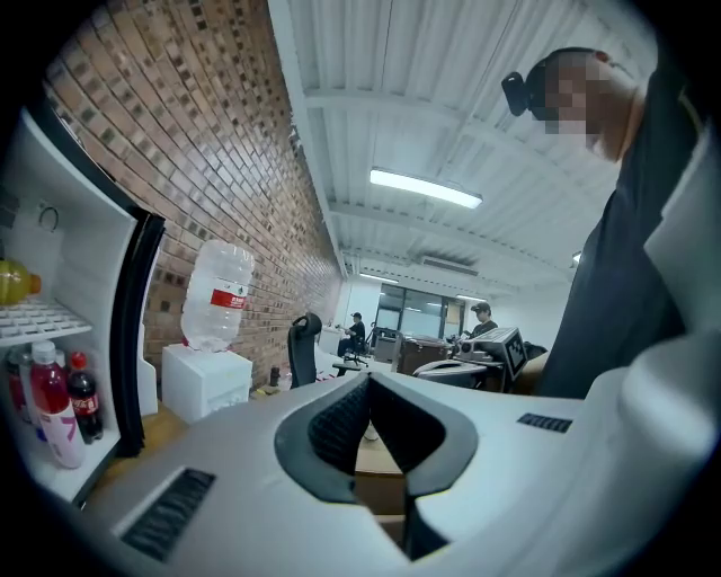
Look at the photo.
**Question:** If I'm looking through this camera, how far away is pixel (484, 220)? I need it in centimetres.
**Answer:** roughly 227.1 centimetres

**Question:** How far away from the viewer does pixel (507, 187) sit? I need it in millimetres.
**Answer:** roughly 1547 millimetres

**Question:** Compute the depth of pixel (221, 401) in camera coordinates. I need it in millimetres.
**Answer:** roughly 474 millimetres

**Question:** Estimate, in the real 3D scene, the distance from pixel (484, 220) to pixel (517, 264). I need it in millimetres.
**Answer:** roughly 1874 millimetres

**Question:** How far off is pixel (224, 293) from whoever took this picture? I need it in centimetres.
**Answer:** roughly 55.1 centimetres

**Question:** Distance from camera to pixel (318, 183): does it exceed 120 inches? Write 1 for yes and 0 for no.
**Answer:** 0

